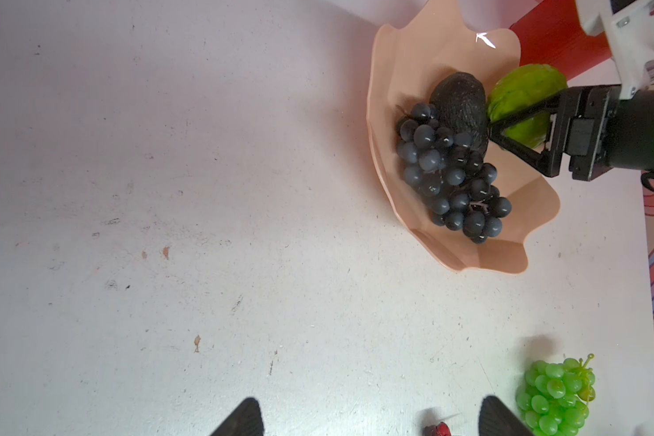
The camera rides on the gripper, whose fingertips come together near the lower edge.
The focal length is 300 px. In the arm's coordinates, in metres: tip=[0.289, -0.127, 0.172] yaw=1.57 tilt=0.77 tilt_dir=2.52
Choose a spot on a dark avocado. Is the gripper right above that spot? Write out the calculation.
Dark avocado: at (457, 97)
Where the gripper would land: (264, 342)
Error right in the image ≈ 0.159 m
Error up in the image ≈ 0.210 m
Image right, in the arm's axes = (cos(yaw), sin(yaw)) = (cos(1.57), sin(1.57)) = (0.001, 1.000)
Image up, in the arm's axes = (-sin(yaw), cos(yaw)) = (-1.000, 0.001)
Move = error right × image right + error up × image up = 0.159 × (0.001, 1.000) + 0.210 × (-1.000, 0.001) = (-0.210, 0.159) m
Target = tip + move = (0.289, -0.127) + (-0.210, 0.159) = (0.079, 0.032) m
Length of the move = √((-0.210)² + 0.159²) = 0.263 m
Lined up (within 0.02 m)? 0.263 ≥ 0.02, so no
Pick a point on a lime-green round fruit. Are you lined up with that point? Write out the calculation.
Lime-green round fruit: at (531, 82)
Where the gripper would land: (264, 342)
Error right in the image ≈ 0.210 m
Error up in the image ≈ 0.216 m
Image right, in the arm's axes = (cos(yaw), sin(yaw)) = (cos(1.57), sin(1.57)) = (0.001, 1.000)
Image up, in the arm's axes = (-sin(yaw), cos(yaw)) = (-1.000, 0.001)
Move = error right × image right + error up × image up = 0.210 × (0.001, 1.000) + 0.216 × (-1.000, 0.001) = (-0.216, 0.210) m
Target = tip + move = (0.289, -0.127) + (-0.216, 0.210) = (0.073, 0.083) m
Length of the move = √((-0.216)² + 0.210²) = 0.301 m
Lined up (within 0.02 m)? 0.301 ≥ 0.02, so no
